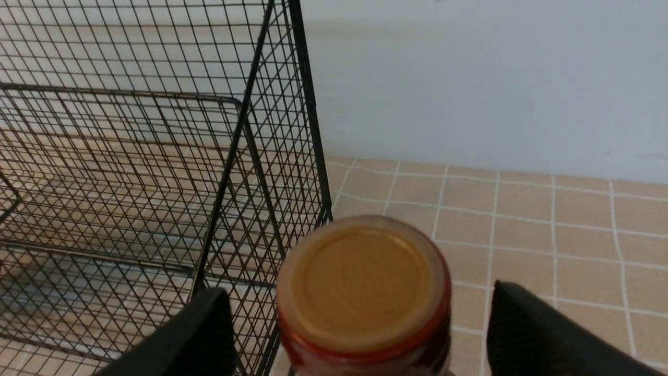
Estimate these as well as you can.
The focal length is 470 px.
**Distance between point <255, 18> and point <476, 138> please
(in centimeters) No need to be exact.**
My estimate is 24 centimeters.

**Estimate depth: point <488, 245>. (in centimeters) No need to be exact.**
42 centimeters.

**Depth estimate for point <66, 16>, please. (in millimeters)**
It's 483 millimeters away.

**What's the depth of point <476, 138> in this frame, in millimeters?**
Estimated at 473 millimeters.

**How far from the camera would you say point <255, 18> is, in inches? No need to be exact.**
Somewhere near 17 inches.

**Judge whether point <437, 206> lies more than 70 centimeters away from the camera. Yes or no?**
no

